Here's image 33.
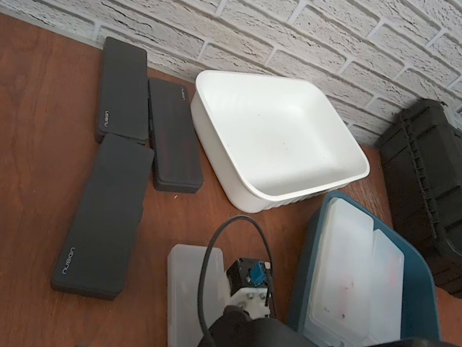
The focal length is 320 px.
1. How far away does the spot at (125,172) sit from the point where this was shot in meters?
~0.420 m
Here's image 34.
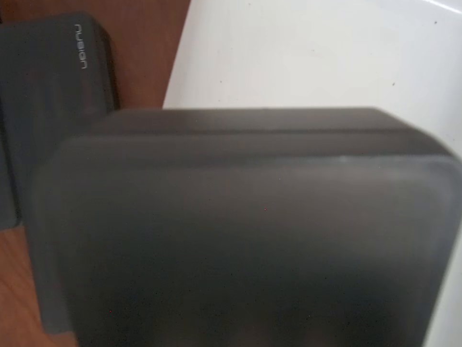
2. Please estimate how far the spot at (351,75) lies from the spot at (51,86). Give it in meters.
~0.209 m
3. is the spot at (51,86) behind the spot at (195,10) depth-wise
yes
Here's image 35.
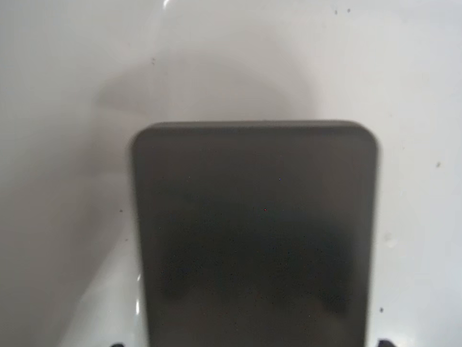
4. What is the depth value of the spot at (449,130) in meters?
~0.114 m
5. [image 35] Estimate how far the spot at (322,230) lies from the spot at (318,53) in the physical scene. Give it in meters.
~0.059 m
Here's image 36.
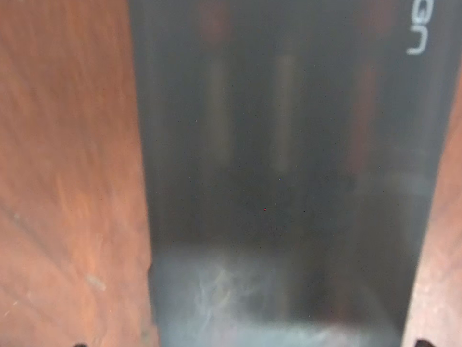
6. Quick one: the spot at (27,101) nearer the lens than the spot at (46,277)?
yes
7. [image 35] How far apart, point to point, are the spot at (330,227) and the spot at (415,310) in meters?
~0.070 m
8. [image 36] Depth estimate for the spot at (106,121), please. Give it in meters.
~0.103 m
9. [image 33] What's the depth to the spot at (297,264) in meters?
~0.511 m
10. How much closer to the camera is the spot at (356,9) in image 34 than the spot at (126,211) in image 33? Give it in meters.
0.169 m
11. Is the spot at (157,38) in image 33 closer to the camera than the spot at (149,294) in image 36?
no
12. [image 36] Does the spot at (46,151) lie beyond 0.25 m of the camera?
no
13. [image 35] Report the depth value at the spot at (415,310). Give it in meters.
~0.131 m
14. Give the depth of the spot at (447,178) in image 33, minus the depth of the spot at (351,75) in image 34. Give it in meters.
0.392 m
